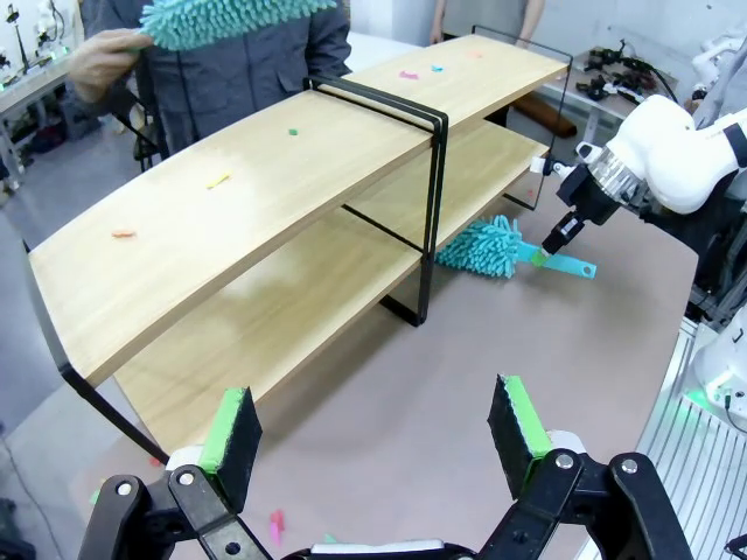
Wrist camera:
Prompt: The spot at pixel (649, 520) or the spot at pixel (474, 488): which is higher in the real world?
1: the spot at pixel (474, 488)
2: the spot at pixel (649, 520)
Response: 2

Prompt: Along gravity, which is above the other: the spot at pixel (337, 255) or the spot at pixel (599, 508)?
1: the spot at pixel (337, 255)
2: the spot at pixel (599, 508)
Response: 2

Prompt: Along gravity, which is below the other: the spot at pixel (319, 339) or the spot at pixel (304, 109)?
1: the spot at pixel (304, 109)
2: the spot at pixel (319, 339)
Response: 2

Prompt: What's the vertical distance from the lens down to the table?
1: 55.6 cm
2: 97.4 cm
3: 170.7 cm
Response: 1

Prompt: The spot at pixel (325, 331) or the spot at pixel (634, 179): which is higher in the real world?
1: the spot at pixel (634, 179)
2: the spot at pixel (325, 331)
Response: 1

